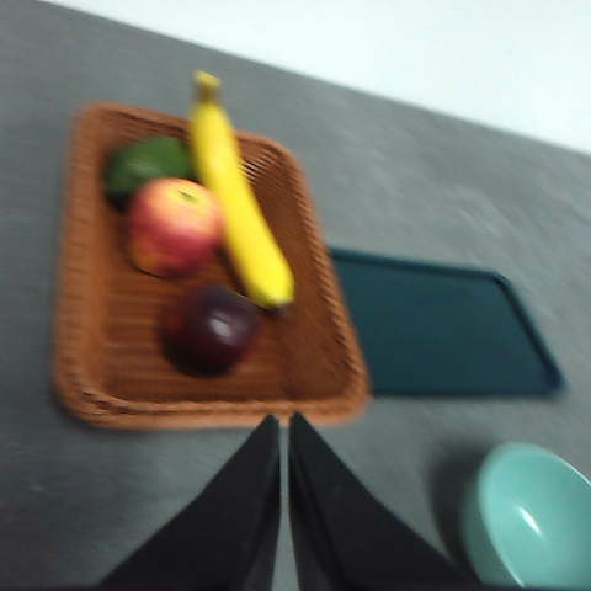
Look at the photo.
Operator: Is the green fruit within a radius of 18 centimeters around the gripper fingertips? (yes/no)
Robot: No
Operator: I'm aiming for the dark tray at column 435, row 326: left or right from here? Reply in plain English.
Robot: With the gripper as reference, the dark tray sits to the right.
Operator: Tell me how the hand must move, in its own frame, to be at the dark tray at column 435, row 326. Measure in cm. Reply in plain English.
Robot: Measured from the fingertips in the tool frame, the dark tray at column 435, row 326 lies 14.4 centimeters right, 14.5 centimeters down and 38.9 centimeters forward.
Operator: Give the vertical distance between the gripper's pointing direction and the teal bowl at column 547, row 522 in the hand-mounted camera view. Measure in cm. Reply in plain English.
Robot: In the eye-in-hand camera, the up/down gap between the gripper's aim and the teal bowl is 24.1 centimeters down.
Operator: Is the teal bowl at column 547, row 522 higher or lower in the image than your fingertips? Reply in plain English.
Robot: The teal bowl at column 547, row 522 is lower in the image.
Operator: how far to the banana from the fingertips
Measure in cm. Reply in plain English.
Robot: From the fingertips, the distance to the banana comes to 34.8 centimeters.
